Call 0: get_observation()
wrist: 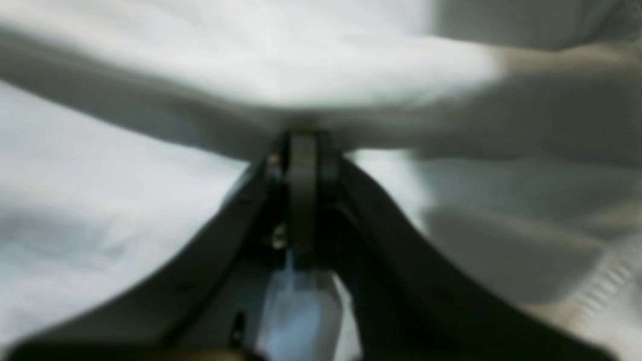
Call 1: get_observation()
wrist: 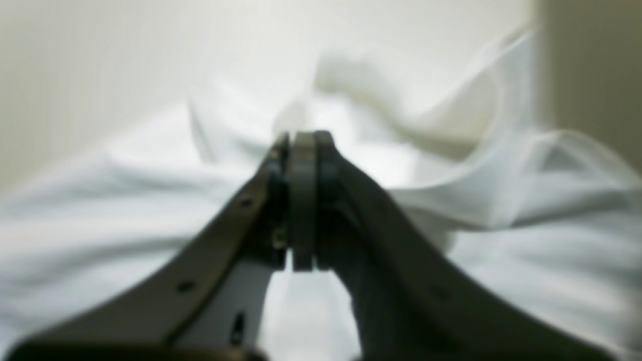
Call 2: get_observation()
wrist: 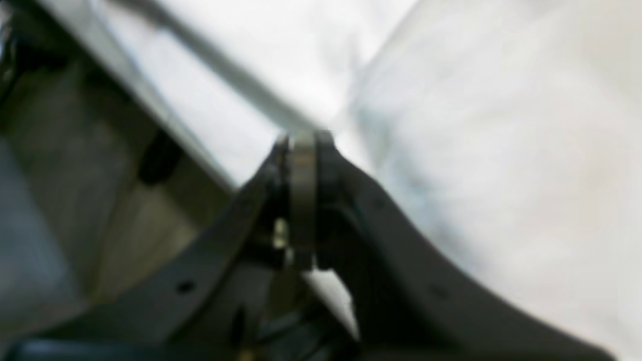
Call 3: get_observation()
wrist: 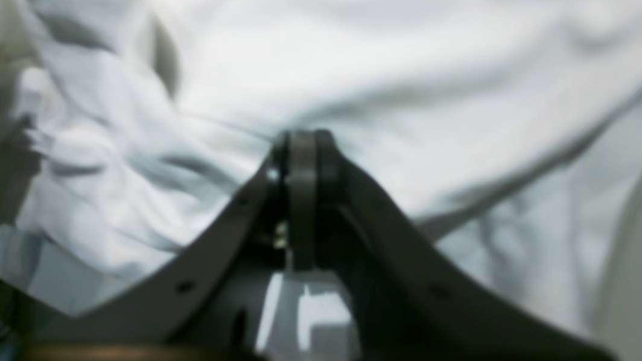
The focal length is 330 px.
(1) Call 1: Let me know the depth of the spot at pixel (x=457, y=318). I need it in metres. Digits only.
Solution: 0.052
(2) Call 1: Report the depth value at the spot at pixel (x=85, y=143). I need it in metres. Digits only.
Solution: 0.214
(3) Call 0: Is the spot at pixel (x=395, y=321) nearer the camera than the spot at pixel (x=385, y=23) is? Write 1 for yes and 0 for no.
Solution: 1
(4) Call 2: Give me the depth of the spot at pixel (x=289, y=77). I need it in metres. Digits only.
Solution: 0.266
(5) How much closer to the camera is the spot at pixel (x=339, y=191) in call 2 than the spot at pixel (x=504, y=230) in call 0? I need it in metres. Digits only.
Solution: 0.047
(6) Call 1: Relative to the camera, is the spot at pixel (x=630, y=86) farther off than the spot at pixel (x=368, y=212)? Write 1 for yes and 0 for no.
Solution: 1
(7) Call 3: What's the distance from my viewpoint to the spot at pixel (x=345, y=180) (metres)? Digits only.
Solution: 0.092
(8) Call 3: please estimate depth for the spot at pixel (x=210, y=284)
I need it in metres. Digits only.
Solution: 0.059
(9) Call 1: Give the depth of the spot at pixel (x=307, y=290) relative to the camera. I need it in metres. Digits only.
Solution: 0.193
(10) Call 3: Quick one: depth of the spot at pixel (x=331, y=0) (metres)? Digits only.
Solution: 0.150
